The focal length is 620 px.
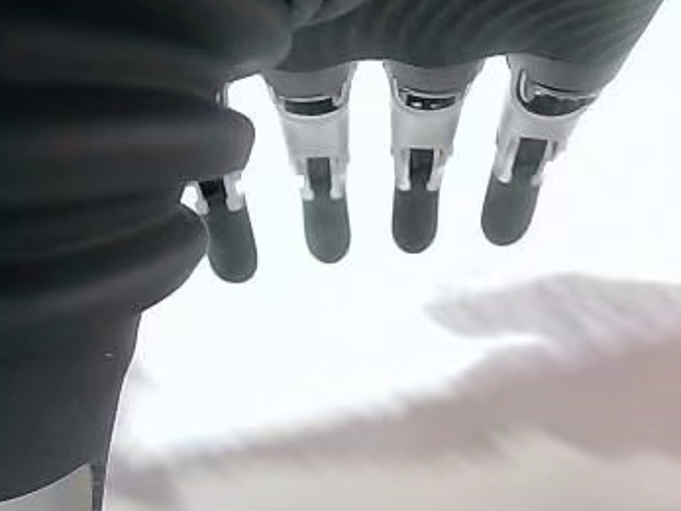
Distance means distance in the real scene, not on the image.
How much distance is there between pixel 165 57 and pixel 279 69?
57 millimetres

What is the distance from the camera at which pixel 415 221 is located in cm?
15.8

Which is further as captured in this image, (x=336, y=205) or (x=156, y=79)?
(x=336, y=205)

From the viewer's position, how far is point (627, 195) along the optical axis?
0.18 metres

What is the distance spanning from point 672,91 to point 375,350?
0.11 metres

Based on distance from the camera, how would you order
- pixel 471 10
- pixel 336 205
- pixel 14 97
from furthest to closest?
pixel 336 205 → pixel 471 10 → pixel 14 97

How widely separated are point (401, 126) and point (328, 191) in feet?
0.08

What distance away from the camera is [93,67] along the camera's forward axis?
0.05 m

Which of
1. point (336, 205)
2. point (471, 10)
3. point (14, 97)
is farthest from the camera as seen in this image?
point (336, 205)

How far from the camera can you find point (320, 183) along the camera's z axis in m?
0.15

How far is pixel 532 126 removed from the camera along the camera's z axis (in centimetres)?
13.2

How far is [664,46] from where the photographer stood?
196mm

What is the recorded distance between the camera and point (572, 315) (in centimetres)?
17.6

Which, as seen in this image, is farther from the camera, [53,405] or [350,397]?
[350,397]

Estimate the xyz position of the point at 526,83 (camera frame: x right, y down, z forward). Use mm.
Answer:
(33, -30, 117)

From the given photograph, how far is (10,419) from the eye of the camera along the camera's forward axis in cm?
5.6

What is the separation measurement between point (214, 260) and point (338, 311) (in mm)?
54

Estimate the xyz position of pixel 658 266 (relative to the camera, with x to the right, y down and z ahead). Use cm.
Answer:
(8.7, 0.3, 17.1)

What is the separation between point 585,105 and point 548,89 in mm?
15

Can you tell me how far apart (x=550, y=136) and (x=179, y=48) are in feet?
0.31

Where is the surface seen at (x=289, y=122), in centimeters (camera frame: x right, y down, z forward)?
(-1.0, -2.7, 13.5)

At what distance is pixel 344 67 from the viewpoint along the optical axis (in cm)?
11.7

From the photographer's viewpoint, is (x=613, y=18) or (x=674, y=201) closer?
(x=613, y=18)
